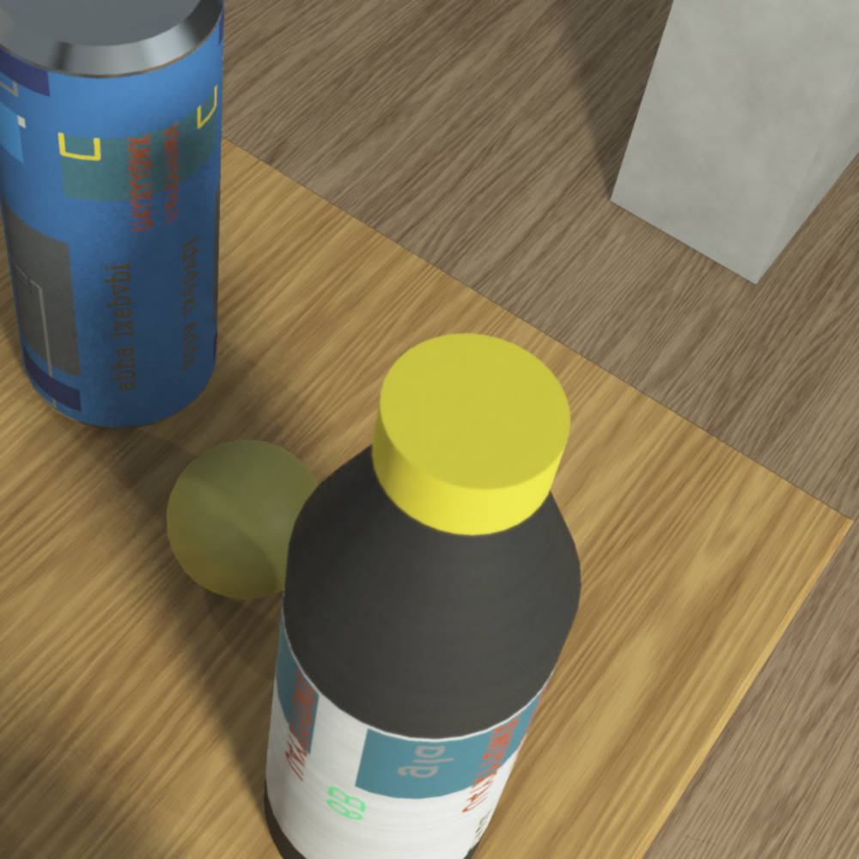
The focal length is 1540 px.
Input: Camera distance of the point at (374, 688) in millimetres?
Output: 264 mm.
Input: Please tell me the depth of the bottle at (423, 611) as seen from the camera. (in millimetres)
Output: The bottle at (423, 611) sits about 254 mm away.
Input: What distance is there between the bottle at (423, 611) and the ball at (238, 516) in millimetres?
Output: roughly 121 mm
Input: Guess how far the ball at (238, 516) is from the lens. (in millimetres)
Output: Around 366 mm.
Input: For the point at (486, 592) and the point at (643, 30), whose distance to the camera is larger?
Output: The point at (643, 30) is the farther one.
Input: Is the point at (444, 627) or is the point at (697, 228) the farther one from the camera?
Output: The point at (697, 228).
